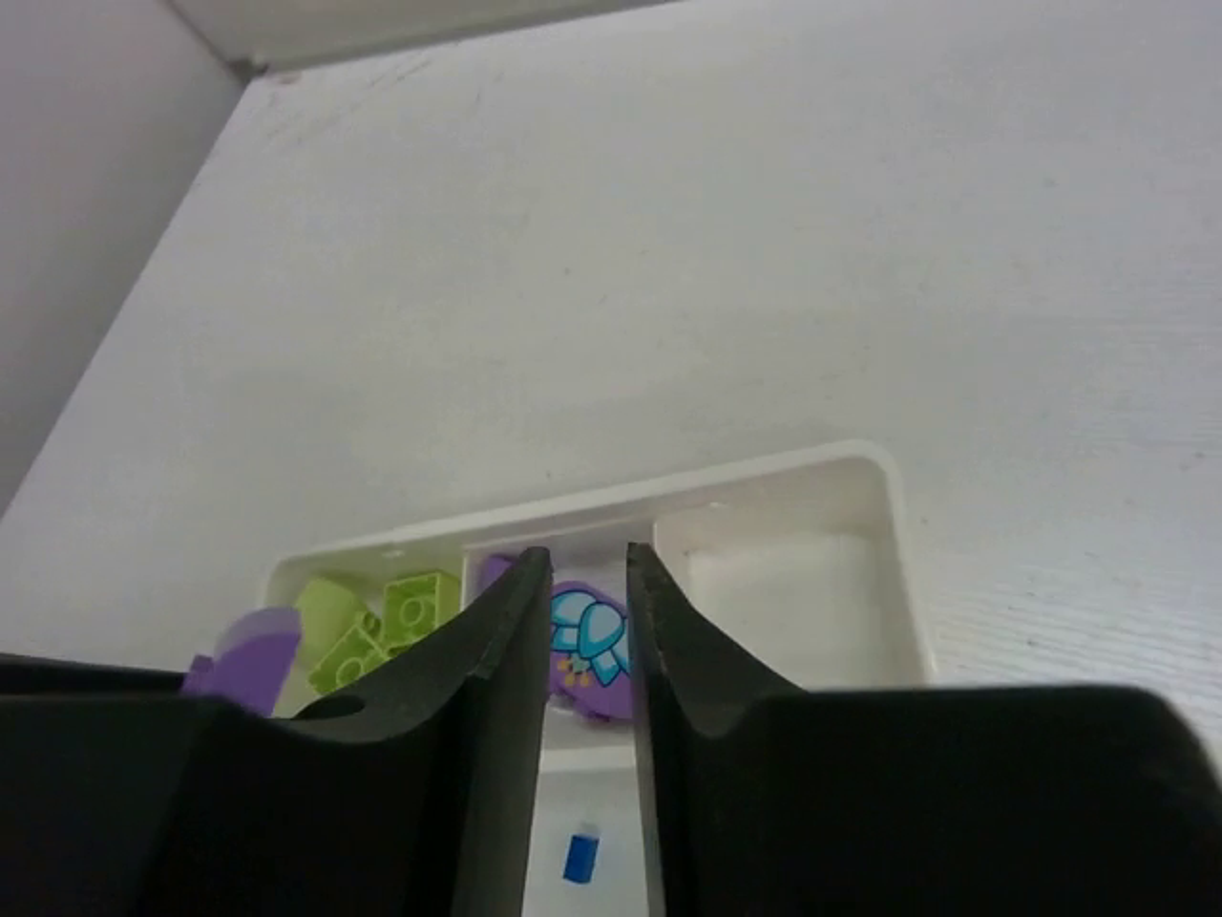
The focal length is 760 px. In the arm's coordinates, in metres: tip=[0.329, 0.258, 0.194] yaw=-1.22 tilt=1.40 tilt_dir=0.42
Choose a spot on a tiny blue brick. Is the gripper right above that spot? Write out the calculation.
Tiny blue brick: at (583, 849)
Spot straight below the gripper: (782, 714)
Error right in the image ≈ -0.081 m
Error up in the image ≈ -0.044 m
Image right, in the arm's axes = (cos(yaw), sin(yaw)) = (cos(-1.22), sin(-1.22)) = (0.344, -0.939)
Image up, in the arm's axes = (-sin(yaw), cos(yaw)) = (0.939, 0.344)
Move = error right × image right + error up × image up = -0.081 × (0.344, -0.939) + (-0.044) × (0.939, 0.344) = (-0.069, 0.061) m
New position = tip + move = (0.329, 0.258) + (-0.069, 0.061) = (0.260, 0.319) m
Distance to move = √((-0.069)² + 0.061²) = 0.092 m
Lined up (within 0.02 m)? 0.092 ≥ 0.02, so no
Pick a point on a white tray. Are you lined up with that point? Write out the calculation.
White tray: at (783, 545)
Spot straight below the gripper: (782, 714)
Error right in the image ≈ 0.010 m
Error up in the image ≈ 0.065 m
Image right, in the arm's axes = (cos(yaw), sin(yaw)) = (cos(-1.22), sin(-1.22)) = (0.344, -0.939)
Image up, in the arm's axes = (-sin(yaw), cos(yaw)) = (0.939, 0.344)
Move = error right × image right + error up × image up = 0.010 × (0.344, -0.939) + 0.065 × (0.939, 0.344) = (0.064, 0.013) m
New position = tip + move = (0.329, 0.258) + (0.064, 0.013) = (0.393, 0.271) m
Distance to move = √(0.064² + 0.013²) = 0.065 m
Lined up (within 0.02 m)? 0.065 ≥ 0.02, so no
